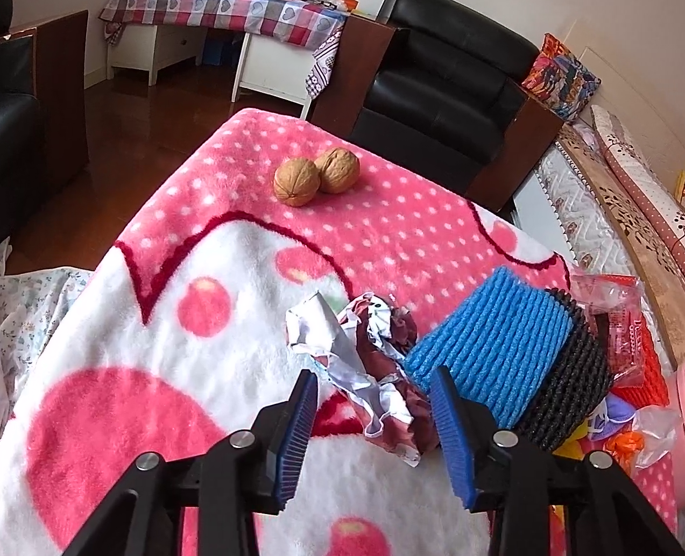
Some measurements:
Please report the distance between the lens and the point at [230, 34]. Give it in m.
The camera is 1.44 meters from the point at [230, 34].
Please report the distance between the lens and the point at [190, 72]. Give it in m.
The camera is 1.46 meters from the point at [190, 72].
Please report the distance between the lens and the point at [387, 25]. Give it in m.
The camera is 0.98 meters from the point at [387, 25].
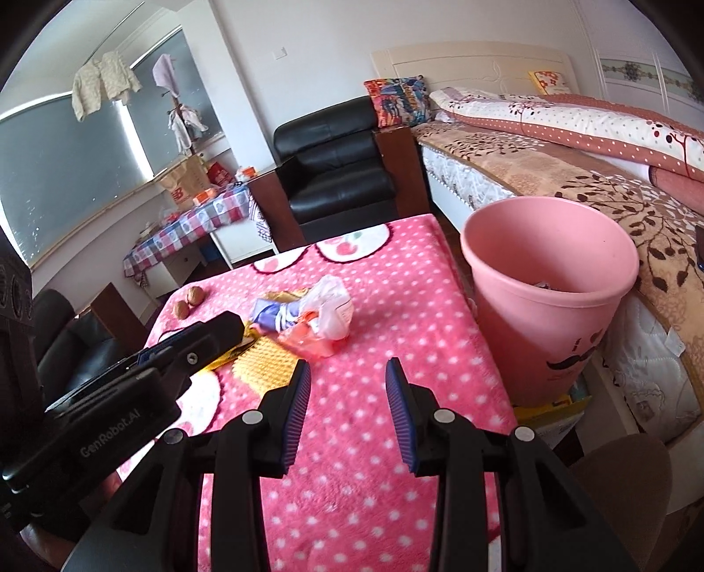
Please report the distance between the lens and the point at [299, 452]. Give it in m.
The camera is 0.18 meters from the point at [299, 452].
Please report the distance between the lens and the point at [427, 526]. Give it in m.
The camera is 0.11 meters from the point at [427, 526].
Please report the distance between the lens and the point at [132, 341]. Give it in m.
The camera is 0.95 meters from the point at [132, 341].
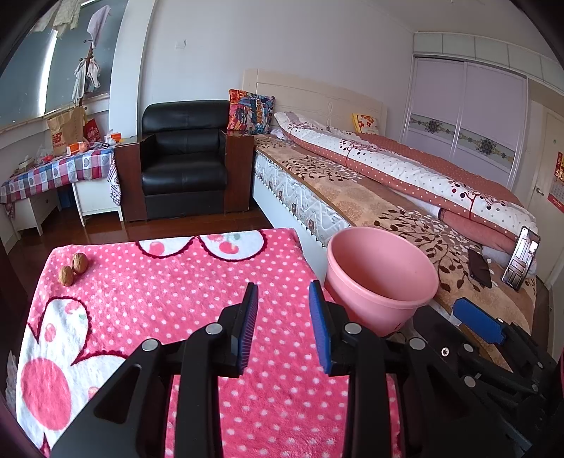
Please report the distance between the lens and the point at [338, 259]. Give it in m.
The camera is 0.42 meters from the point at [338, 259].
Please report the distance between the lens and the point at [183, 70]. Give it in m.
The camera is 1.34 meters from the point at [183, 70].
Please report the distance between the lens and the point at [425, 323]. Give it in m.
The camera is 0.11 meters from the point at [425, 323].
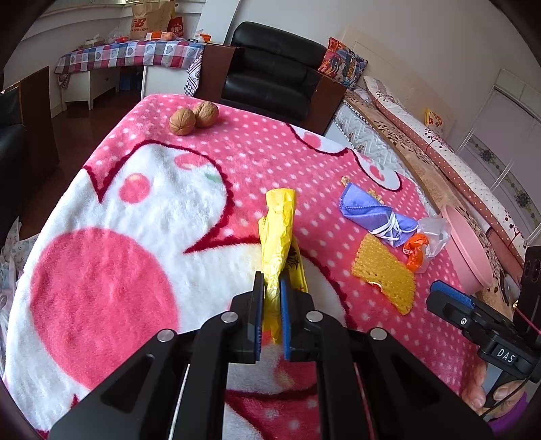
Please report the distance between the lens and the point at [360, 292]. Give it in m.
The camera is 0.16 meters from the point at [360, 292].
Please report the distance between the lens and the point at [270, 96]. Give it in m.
The camera is 1.10 meters from the point at [270, 96].
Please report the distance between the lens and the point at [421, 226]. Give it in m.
The camera is 0.19 meters from the point at [421, 226].
